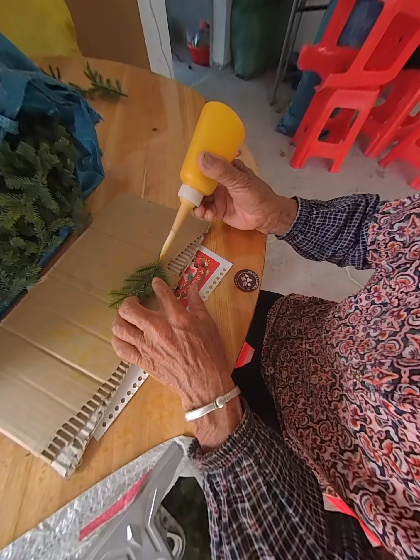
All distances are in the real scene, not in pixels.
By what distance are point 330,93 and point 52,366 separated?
154.8 cm

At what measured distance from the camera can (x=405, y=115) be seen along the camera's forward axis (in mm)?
1107

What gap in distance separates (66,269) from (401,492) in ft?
1.33

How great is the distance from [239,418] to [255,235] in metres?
0.23

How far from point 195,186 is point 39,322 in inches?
9.94

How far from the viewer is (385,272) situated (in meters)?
0.24

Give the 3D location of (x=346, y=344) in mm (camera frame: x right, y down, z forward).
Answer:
(162, 77, 214)

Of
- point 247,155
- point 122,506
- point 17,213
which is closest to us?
point 122,506

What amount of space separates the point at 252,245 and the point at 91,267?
236 millimetres

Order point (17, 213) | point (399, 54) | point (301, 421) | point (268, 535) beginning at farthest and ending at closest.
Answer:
point (399, 54) → point (301, 421) → point (17, 213) → point (268, 535)

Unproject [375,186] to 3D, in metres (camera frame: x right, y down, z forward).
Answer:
(1.159, -0.657, 1.266)

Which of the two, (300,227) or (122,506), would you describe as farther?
(300,227)

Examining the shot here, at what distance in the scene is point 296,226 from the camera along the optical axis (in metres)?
0.27

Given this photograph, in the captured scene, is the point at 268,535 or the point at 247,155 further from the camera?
the point at 247,155

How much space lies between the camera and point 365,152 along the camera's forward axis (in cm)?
129.1

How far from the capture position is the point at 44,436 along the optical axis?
0.583 ft

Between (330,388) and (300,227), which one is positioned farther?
(300,227)

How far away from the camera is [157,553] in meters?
0.15

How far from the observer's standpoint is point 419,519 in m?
0.12

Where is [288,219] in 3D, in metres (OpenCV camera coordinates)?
(0.113, -0.087, 0.259)

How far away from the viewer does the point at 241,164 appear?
233 mm

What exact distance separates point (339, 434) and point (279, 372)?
13.2 centimetres

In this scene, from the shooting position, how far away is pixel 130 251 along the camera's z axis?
10.53 inches
